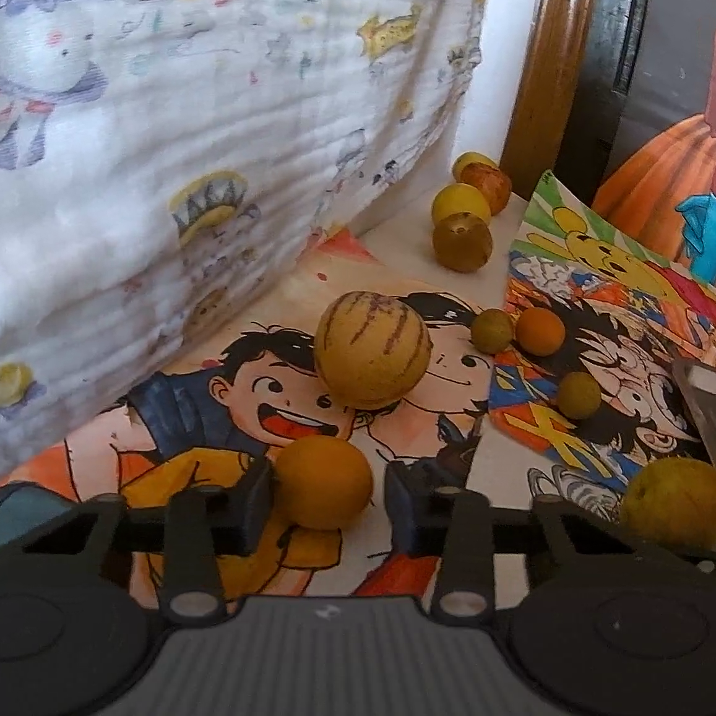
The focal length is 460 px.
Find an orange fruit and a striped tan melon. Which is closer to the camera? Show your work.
Orange fruit: at (323, 490), depth: about 13.5 cm
Striped tan melon: at (371, 341), depth: about 18.4 cm
Compare the depths: 13.5 < 18.4
Closer: orange fruit
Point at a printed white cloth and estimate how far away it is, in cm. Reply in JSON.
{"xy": [85, 138], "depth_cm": 8.5}
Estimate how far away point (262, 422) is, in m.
0.191
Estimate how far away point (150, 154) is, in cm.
10.4
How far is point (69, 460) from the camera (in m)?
0.147
